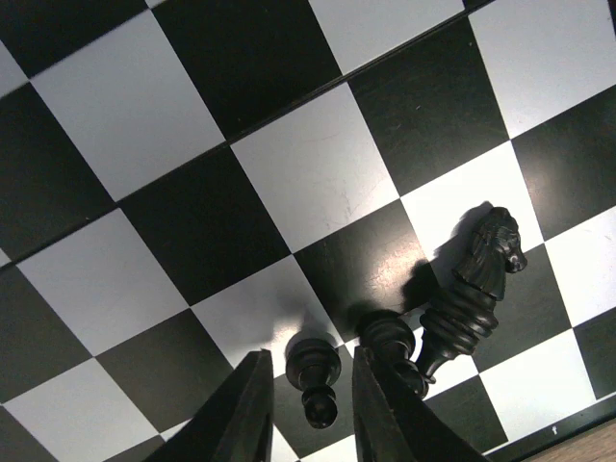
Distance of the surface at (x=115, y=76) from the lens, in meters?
0.085 meters.
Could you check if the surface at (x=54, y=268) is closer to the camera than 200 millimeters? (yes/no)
Yes.
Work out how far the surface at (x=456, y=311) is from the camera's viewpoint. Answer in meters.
0.093 meters.
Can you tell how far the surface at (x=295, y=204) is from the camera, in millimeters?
96 millimeters.
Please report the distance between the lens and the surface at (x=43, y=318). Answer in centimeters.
10.0 centimeters.
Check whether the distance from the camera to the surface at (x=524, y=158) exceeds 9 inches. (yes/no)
No.
